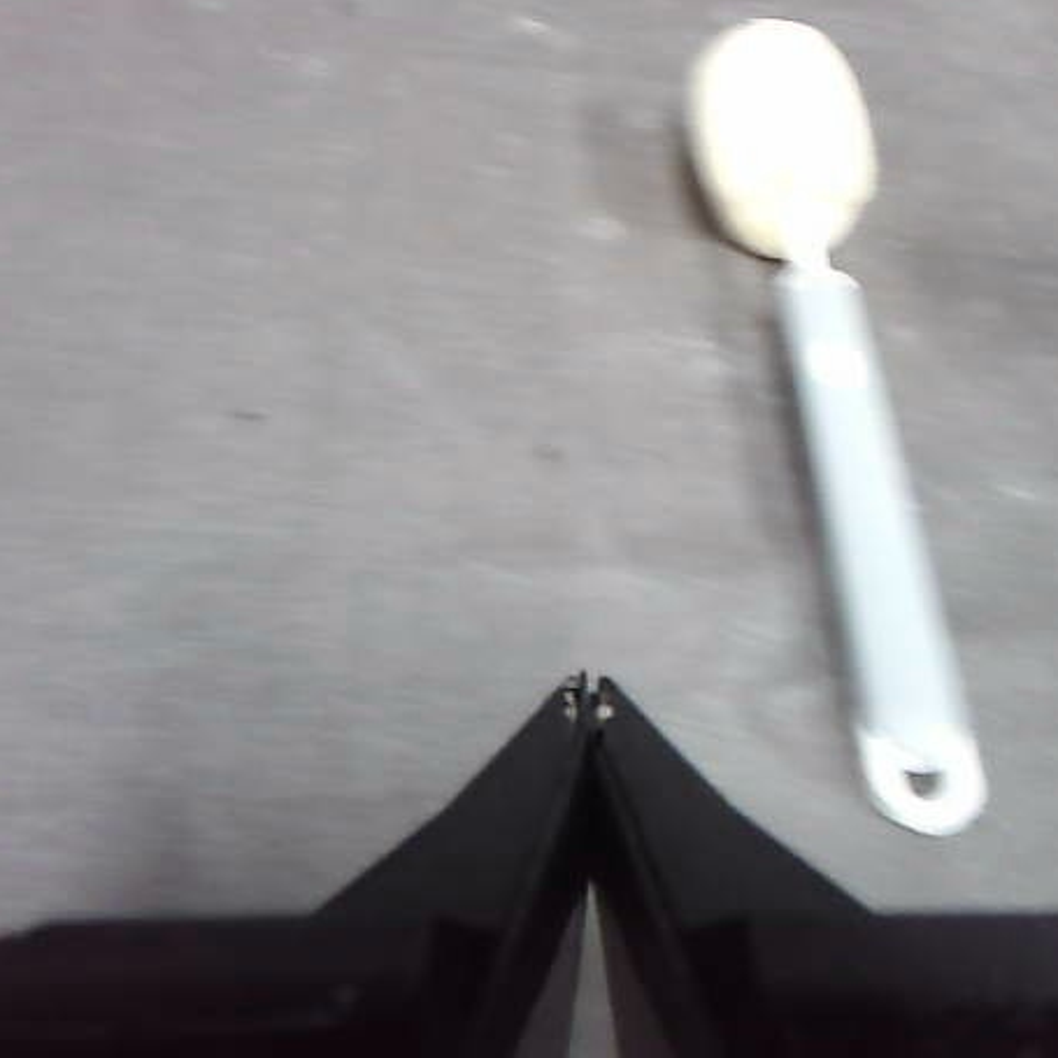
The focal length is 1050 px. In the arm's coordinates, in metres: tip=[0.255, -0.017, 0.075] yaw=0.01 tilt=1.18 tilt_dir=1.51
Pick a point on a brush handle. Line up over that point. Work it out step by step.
Brush handle: pixel (912, 731)
Going straight down, the gripper lands at: (513, 944)
Error right in the image ≈ 0.074 m
Error up in the image ≈ 0.042 m
Image right, in the arm's axes = (cos(yaw), sin(yaw)) = (cos(0.01), sin(0.01)) = (1.000, 0.010)
Image up, in the arm's axes = (-sin(yaw), cos(yaw)) = (-0.010, 1.000)
Move = error right × image right + error up × image up = 0.074 × (1.000, 0.010) + 0.042 × (-0.010, 1.000) = (0.074, 0.043) m
Goal = tip + move = (0.255, -0.017) + (0.074, 0.043) = (0.329, 0.026) m
Distance to move = √(0.074² + 0.043²) = 0.086 m
Already lined up (within 0.02 m)? 0.086 ≥ 0.02, so no
